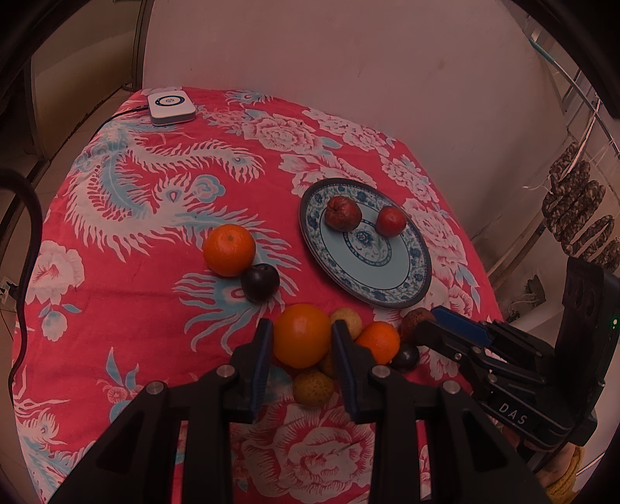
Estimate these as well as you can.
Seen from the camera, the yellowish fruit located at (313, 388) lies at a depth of 121 millimeters.
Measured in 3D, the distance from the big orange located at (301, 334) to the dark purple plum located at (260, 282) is 43 millimeters.
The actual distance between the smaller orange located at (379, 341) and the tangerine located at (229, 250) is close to 109 millimeters.
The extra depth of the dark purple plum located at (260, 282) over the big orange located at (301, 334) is 25 millimeters.
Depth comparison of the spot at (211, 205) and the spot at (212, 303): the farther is the spot at (211, 205).
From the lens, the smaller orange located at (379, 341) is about 139 millimeters away.
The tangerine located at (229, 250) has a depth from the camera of 140 millimeters.
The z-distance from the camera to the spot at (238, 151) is 235 millimeters.
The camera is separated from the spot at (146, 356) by 112 millimeters.
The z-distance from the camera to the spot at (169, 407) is 61 millimeters.
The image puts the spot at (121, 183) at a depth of 162 millimeters.
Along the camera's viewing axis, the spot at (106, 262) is 128 millimeters out.
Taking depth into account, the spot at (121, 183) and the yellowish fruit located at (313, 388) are 227 millimeters apart.
